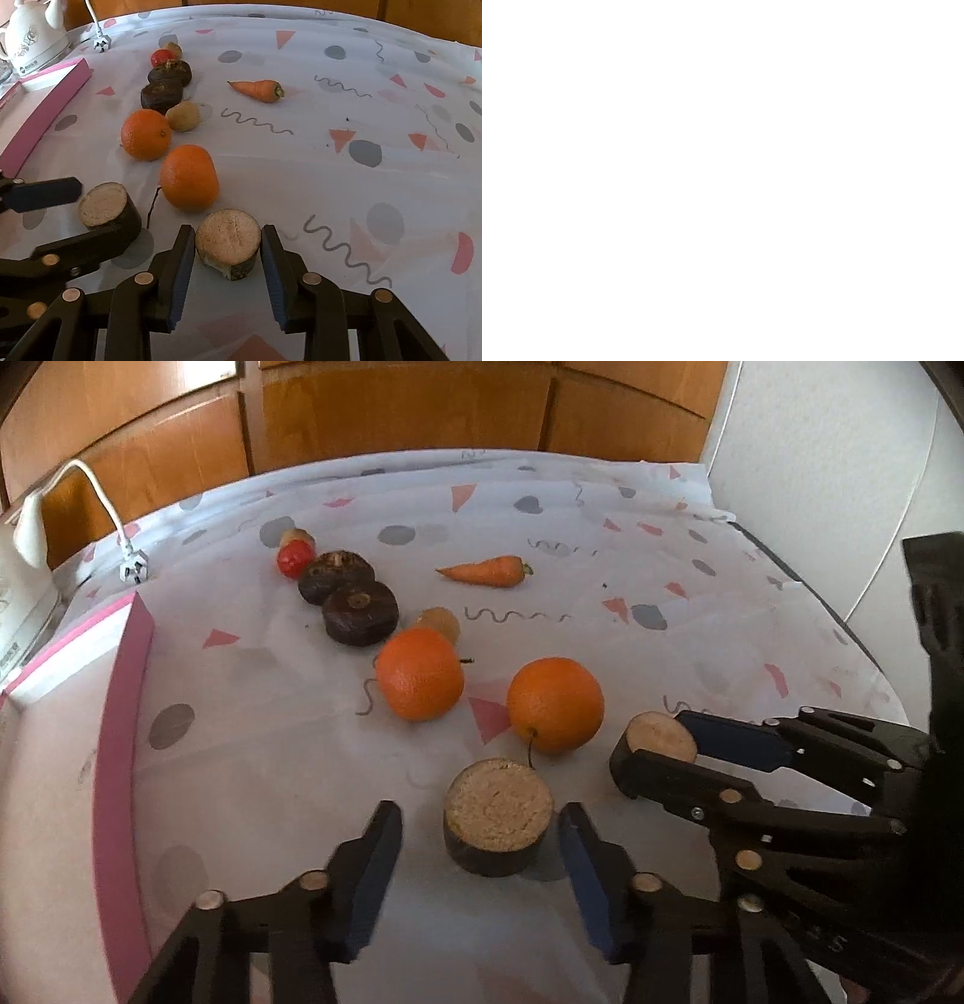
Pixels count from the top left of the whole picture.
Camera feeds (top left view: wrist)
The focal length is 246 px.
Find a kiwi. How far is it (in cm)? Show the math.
Position in the image: (183, 116)
Endpoints: (176, 104), (192, 130)
Span in the image = sqrt((192 - 176)^2 + (130 - 104)^2) = 31 px
Physical span ≈ 2.6 cm
Distance = focal length * physical span / span in the image = 246 * 2.6 / 31 = 20.6 cm
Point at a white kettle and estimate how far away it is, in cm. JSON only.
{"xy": [33, 41], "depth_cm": 33.4}
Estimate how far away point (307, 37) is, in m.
0.274
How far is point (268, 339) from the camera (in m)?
0.098
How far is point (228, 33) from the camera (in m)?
0.296
